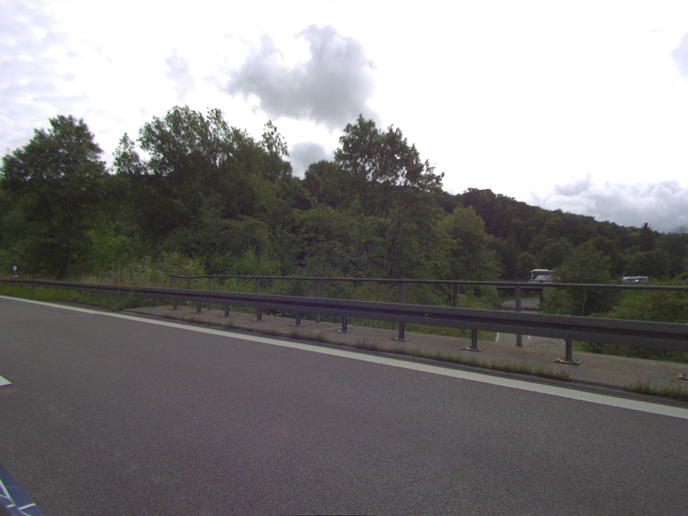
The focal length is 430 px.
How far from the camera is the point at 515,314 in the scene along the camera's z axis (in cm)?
598

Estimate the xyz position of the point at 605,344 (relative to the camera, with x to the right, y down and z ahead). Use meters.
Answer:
(3.20, 1.03, 5.36)

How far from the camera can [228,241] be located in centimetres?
2980

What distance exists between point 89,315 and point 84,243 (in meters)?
21.1

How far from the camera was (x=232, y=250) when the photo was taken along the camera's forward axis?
87.6 ft

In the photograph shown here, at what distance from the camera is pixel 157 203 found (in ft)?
124

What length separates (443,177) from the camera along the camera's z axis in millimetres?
39218

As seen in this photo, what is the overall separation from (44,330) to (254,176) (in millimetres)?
32313

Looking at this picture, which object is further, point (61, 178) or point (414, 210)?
point (414, 210)

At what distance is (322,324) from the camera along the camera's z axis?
15786mm

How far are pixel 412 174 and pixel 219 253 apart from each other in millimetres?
17723

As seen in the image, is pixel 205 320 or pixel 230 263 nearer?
pixel 205 320

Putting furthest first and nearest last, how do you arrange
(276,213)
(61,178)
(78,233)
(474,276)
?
(474,276) > (276,213) > (78,233) > (61,178)

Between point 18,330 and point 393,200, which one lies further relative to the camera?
point 393,200

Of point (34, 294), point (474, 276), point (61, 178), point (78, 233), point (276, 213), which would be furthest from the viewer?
point (474, 276)

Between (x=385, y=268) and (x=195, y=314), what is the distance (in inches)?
925

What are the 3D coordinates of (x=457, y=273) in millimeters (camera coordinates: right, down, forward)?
(12303, 1598, 46713)

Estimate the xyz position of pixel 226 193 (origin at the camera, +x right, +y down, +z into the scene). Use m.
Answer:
(-10.16, -5.42, 36.92)

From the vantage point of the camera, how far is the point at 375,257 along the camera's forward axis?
117 feet

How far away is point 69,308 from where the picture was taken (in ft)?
51.0

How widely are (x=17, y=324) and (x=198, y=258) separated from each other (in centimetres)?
1496

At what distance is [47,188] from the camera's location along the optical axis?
29014mm

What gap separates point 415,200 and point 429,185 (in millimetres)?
4385
